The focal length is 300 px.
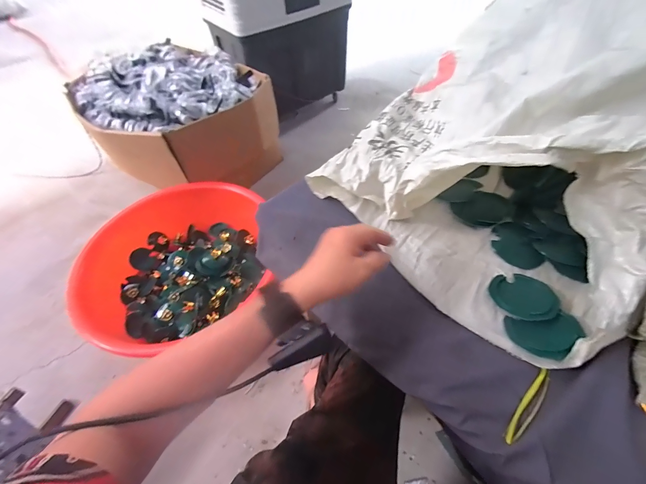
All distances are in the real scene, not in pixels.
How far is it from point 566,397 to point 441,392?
0.122 m

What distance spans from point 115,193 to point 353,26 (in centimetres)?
191.0

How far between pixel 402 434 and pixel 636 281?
590 mm

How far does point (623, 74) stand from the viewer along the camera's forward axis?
16.09 inches

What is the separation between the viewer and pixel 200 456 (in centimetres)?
71.3

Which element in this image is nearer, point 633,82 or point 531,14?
point 633,82

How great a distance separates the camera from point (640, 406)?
1.017 ft

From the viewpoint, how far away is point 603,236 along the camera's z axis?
332 millimetres

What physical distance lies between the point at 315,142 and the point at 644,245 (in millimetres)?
1540

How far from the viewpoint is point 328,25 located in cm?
130.6

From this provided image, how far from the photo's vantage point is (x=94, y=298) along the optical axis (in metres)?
0.849

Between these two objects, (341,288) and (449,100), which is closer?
(341,288)

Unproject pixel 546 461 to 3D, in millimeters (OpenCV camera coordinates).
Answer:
(210, 207, 286)

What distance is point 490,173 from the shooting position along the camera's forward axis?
0.538 metres

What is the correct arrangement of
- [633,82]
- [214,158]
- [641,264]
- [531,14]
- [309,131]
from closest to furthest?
[641,264]
[633,82]
[531,14]
[214,158]
[309,131]

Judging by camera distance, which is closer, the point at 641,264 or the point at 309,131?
the point at 641,264

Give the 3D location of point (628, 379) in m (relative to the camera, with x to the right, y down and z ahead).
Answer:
(0.317, 0.142, 0.314)

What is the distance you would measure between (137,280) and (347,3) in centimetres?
134.4

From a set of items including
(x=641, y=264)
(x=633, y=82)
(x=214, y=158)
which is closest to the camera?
(x=641, y=264)

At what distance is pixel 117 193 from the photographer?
4.797ft

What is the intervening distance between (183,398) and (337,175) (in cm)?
37.7

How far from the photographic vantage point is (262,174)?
125.8 centimetres

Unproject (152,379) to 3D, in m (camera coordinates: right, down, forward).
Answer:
(-0.159, 0.128, 0.282)
